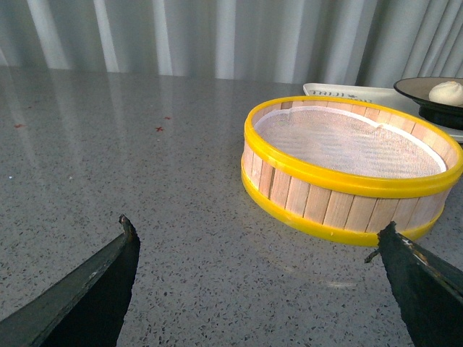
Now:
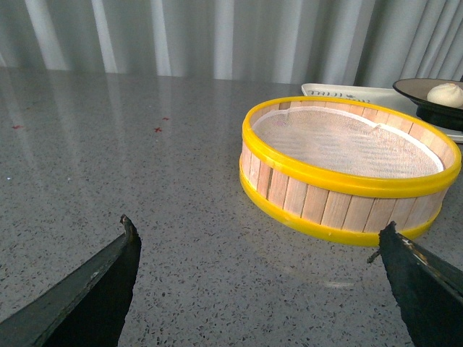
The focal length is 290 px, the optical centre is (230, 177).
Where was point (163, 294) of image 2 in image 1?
[165, 293]
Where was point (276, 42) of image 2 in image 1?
[278, 41]
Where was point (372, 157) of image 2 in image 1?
[374, 157]
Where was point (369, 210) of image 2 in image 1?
[371, 210]
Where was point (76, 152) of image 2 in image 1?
[78, 151]
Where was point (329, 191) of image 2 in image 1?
[331, 190]
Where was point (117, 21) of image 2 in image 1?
[119, 20]
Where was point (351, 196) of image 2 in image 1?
[353, 196]
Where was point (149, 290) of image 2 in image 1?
[151, 290]
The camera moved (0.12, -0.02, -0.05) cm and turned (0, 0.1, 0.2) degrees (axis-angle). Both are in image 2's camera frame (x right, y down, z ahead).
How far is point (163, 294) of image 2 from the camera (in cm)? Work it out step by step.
In image 1: (165, 293)
Lens distortion: small
With the camera's turn undone = (165, 293) rotated by (0, -0.1, -0.2) degrees = (165, 293)
Shift in x = 165 − 163 = 2 px, too small to triangulate
Depth ≈ 20.0 cm
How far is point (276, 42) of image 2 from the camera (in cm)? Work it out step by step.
In image 1: (278, 41)
Lens distortion: small
With the camera's turn undone = (278, 41) rotated by (0, -0.1, -0.2) degrees = (277, 41)
Shift in x = 277 − 276 = 1 px, too small to triangulate
Depth ≈ 69.4 cm
